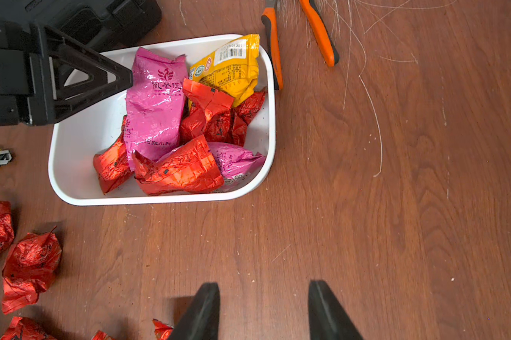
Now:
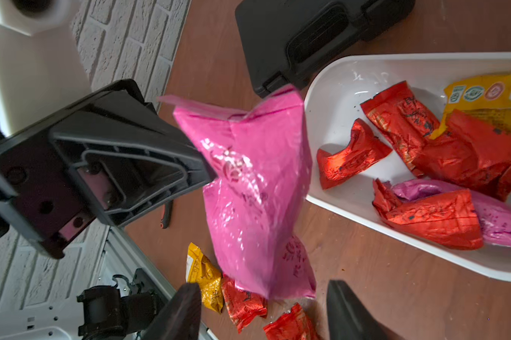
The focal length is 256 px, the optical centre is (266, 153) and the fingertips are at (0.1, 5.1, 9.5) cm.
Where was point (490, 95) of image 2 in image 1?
[206, 68]
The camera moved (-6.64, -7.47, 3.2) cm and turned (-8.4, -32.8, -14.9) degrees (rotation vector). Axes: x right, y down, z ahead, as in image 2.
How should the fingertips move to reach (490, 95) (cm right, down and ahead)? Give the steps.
Match in image 1: (206, 68)
Lens distortion: small
With the camera's turn undone = (206, 68) rotated by (8.4, 32.8, 14.9) degrees = (390, 23)
Disparity in x = 390 - 490 = -100 px
Pixels from centre = 390 - 266 = 124 px
Depth = (focal length * move right - pixels from centre * move ahead) / disparity = (256 * (-6.64) - 124 * 3.2) / (-100) = (-1699.84 - 396.8) / (-100) = -2096.64 / (-100) = 21.0 cm
Right of the camera ~ 18.6 cm
Down from the camera ~ -4.5 cm
From the fingertips = (right, down, depth) - fingertips = (18.6, -4.5, 21.0) - (0.1, 5.1, 9.5) = (18.5, -9.6, 11.5) cm
Is that point where the fingertips would close? no
